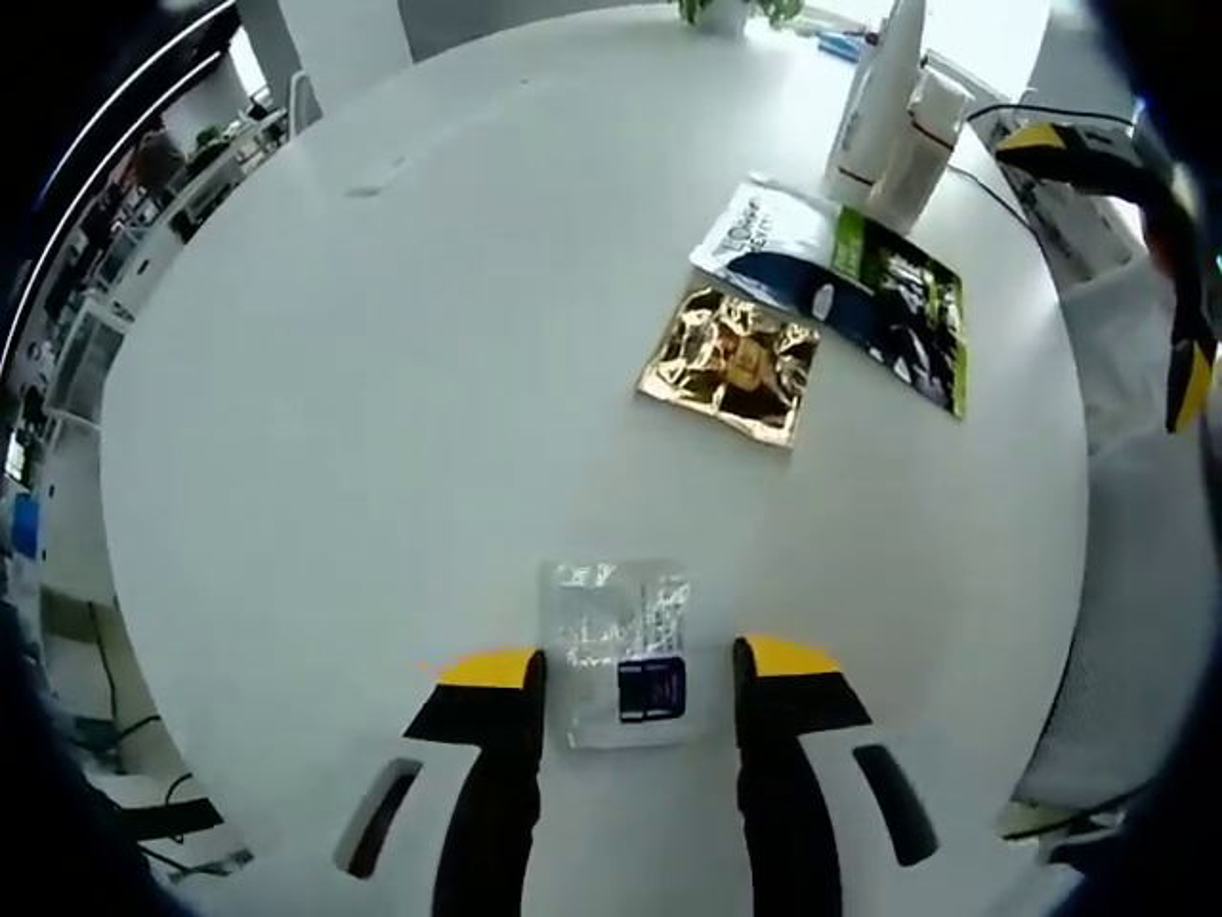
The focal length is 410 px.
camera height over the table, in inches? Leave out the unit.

5.4

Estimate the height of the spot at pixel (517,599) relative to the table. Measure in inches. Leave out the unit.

0.0

